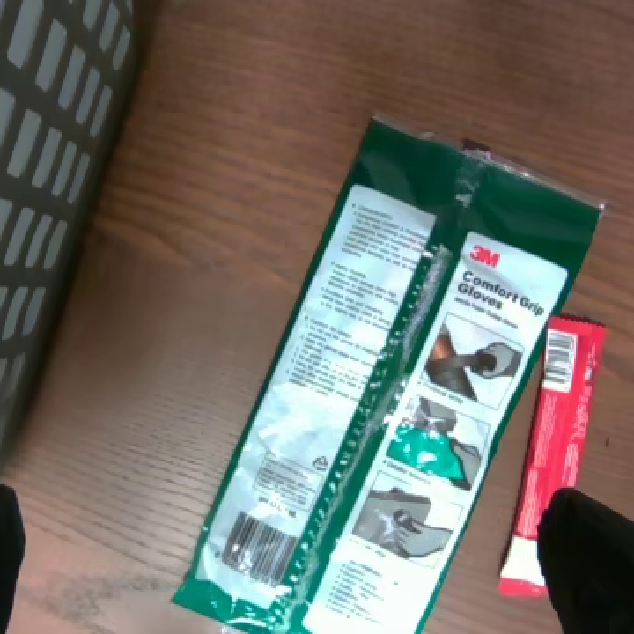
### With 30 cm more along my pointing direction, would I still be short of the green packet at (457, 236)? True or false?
false

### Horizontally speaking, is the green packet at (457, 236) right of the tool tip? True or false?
true

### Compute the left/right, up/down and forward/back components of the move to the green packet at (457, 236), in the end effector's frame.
right: 10.1 cm / down: 2.7 cm / forward: 23.3 cm

